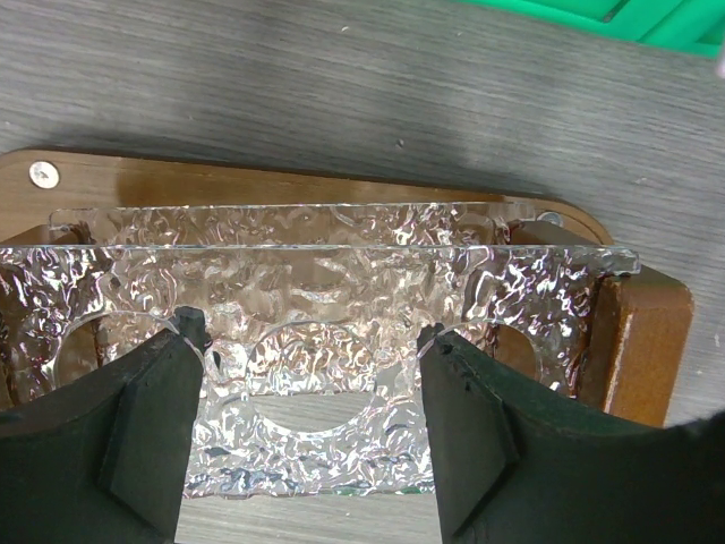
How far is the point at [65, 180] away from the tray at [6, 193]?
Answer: A string stretched from the point at [65, 180] to the tray at [6, 193] would measure 28 mm.
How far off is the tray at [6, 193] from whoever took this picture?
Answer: The camera sees the tray at [6, 193] at a depth of 195 mm.
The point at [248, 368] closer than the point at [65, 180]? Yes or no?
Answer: Yes
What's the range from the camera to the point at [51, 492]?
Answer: The point at [51, 492] lies at roughly 60 mm from the camera.
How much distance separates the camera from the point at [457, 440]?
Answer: The estimated depth of the point at [457, 440] from the camera is 106 mm.
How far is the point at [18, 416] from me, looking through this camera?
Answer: Relative to the camera, the point at [18, 416] sits at a depth of 71 mm.
